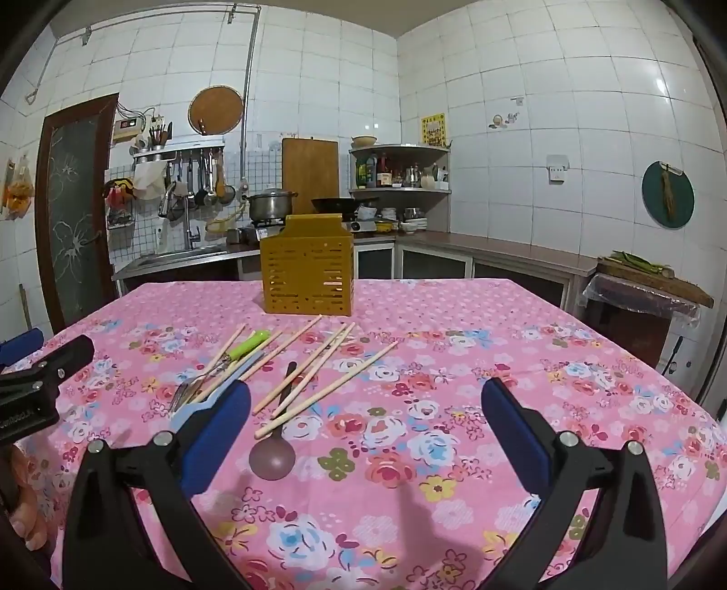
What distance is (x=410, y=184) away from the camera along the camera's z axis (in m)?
1.864

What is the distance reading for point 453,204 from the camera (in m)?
1.916

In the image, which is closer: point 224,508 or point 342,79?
point 224,508

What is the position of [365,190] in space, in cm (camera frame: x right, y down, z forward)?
(0.4, -79.9, 197.7)

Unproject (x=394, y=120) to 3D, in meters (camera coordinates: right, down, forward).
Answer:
(0.264, -1.568, 2.095)

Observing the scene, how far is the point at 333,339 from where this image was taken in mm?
379

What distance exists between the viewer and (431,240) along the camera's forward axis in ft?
4.890

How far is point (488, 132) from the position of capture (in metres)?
1.508

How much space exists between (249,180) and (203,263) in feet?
2.461

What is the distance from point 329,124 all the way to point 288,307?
1870 mm

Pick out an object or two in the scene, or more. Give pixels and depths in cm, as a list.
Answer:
- yellow slotted utensil holder [308,277]: 45.2 cm
- green-handled fork [241,351]: 31.8 cm
- dark brown spoon [273,456]: 18.2 cm

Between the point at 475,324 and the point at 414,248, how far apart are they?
1161 millimetres

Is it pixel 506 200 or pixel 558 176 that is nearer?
pixel 558 176

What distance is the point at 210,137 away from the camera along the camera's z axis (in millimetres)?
1332

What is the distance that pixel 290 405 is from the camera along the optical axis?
0.801 feet

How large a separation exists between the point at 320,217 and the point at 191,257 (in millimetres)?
895

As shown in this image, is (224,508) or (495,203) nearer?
(224,508)

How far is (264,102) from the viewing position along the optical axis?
1.475m
